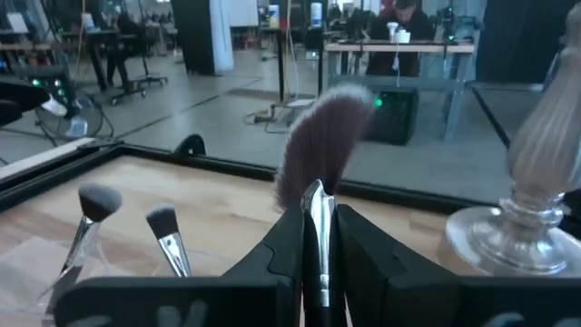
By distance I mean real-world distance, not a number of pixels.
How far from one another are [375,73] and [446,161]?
121.4 cm

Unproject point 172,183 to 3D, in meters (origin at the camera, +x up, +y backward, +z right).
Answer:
(-0.031, -0.481, -0.195)

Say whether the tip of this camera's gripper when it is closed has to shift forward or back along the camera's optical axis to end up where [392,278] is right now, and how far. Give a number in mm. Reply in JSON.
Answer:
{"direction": "back", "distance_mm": 51}

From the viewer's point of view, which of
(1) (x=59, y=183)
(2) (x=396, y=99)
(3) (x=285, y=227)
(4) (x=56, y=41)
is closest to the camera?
(3) (x=285, y=227)

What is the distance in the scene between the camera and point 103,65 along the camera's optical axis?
3.899 meters

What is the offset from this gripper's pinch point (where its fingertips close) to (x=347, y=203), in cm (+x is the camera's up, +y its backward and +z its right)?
(-3.5, -30.6, 6.9)

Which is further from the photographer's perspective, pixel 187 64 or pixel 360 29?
pixel 187 64

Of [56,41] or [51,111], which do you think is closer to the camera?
[51,111]

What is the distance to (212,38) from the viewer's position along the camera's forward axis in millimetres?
5052

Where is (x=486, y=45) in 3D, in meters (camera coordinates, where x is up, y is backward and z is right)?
(1.408, -3.458, 2.312)

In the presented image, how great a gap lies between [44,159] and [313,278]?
26.57 inches

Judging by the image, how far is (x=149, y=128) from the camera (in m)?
3.243

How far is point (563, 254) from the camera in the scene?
245 mm

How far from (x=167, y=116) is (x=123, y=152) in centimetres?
327.7

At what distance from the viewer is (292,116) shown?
3.414 metres

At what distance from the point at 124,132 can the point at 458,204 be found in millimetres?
3448

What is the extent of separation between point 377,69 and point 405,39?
0.403 m

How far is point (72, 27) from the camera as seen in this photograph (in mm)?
3621

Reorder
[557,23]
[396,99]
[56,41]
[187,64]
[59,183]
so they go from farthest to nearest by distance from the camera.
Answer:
[187,64]
[56,41]
[557,23]
[396,99]
[59,183]

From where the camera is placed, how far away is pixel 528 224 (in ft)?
0.800

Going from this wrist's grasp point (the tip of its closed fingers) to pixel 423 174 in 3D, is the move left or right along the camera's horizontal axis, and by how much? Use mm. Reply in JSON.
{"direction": "right", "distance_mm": 940}

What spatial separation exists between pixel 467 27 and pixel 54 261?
3922 millimetres

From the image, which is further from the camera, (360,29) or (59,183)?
(360,29)

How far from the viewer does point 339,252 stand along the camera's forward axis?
0.091m

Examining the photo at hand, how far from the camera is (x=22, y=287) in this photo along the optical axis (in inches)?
11.81

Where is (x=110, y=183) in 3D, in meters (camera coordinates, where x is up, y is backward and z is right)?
(-0.032, -0.487, -0.301)

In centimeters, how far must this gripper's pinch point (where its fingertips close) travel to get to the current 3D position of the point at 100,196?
19.1
